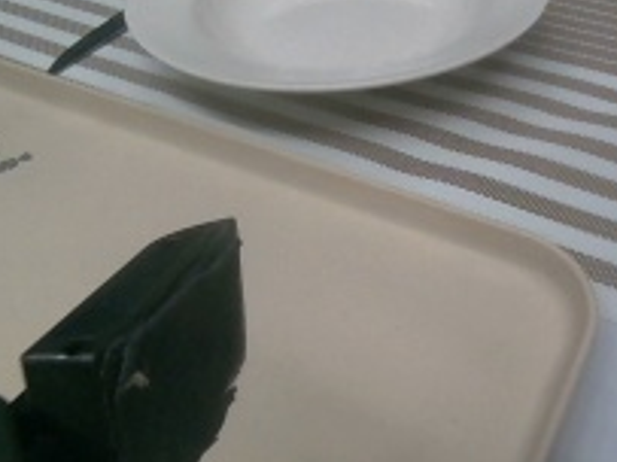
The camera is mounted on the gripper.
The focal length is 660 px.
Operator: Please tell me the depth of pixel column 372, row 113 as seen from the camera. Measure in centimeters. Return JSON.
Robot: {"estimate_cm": 30.8}
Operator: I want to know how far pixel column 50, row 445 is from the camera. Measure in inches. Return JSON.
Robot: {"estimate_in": 2.8}
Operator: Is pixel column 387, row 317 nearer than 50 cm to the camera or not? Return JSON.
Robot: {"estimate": true}
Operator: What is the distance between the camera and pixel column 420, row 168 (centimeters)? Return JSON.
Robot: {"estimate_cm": 27.6}
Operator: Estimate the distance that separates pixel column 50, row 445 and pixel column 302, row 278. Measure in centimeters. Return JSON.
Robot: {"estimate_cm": 17.2}
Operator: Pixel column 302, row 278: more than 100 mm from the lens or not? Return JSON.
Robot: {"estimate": true}
